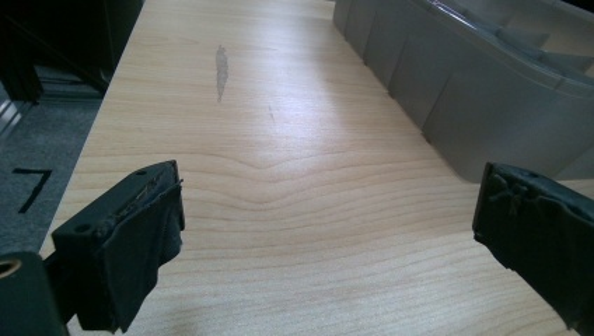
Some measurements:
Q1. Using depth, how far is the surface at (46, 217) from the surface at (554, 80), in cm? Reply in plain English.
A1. In the real scene, the surface at (46, 217) and the surface at (554, 80) are separated by 105 centimeters, point to point.

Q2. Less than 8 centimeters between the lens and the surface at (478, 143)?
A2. nope

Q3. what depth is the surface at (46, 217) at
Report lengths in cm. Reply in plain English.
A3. Measured from the camera, the surface at (46, 217) is 81 centimeters away.

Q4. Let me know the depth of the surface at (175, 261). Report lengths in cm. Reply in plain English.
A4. Looking through the camera, the surface at (175, 261) is about 12 centimeters away.

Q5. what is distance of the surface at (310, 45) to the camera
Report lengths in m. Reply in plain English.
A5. The surface at (310, 45) appears at a camera distance of 0.31 meters.

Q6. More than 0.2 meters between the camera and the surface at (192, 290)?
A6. nope

